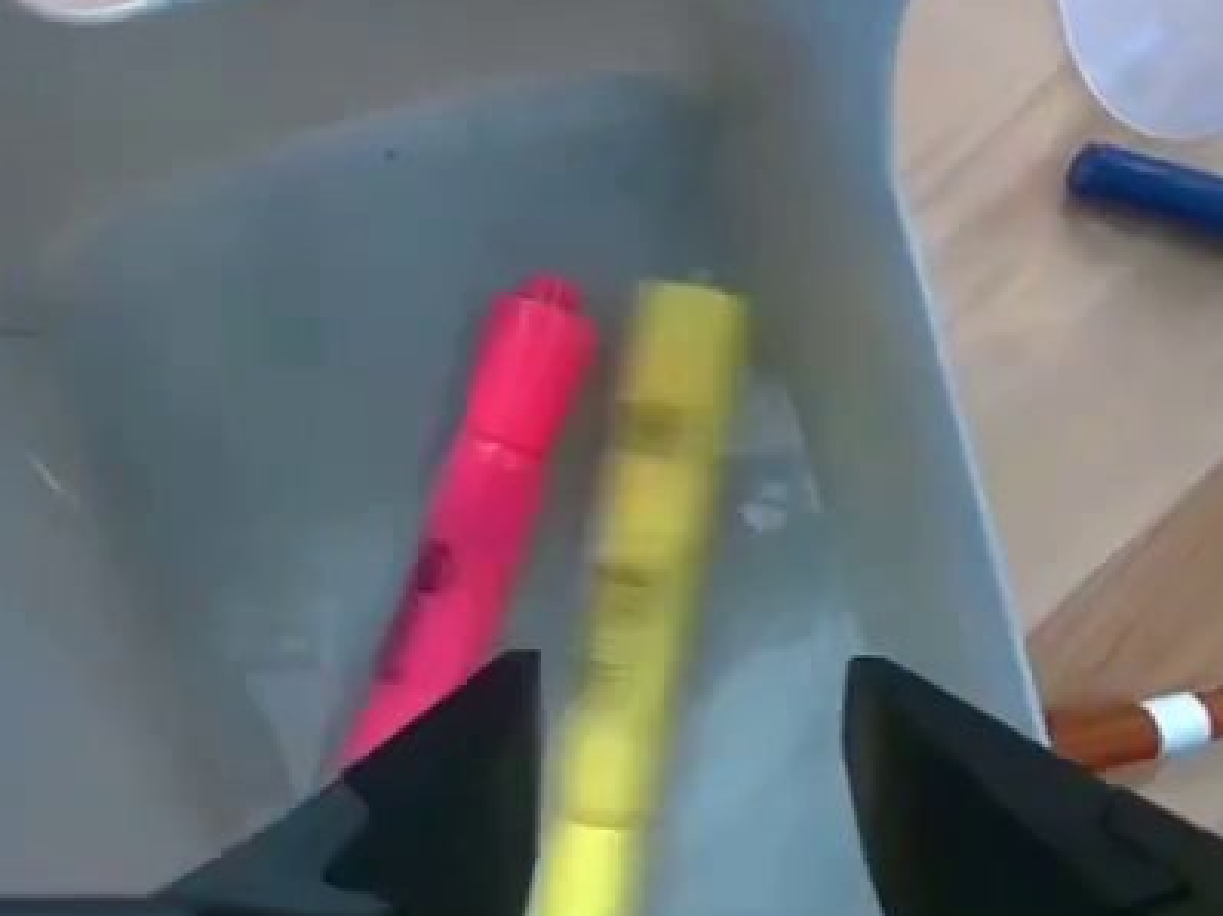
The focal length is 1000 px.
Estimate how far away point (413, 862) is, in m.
0.062
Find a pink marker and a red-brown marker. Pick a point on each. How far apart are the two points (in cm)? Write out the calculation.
Pink marker: at (536, 355), depth ≈ 16.3 cm
Red-brown marker: at (1144, 730), depth ≈ 19.7 cm
Offset in the image plane ≈ 13.6 cm
Depth offset = 19.7 - 16.3 = 3.4 cm
Total distance = √(offset in the image plane² + depth offset²) = √(13.6² + 3.4²) = 14.0 cm
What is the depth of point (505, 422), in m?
0.164
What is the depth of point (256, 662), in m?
0.178
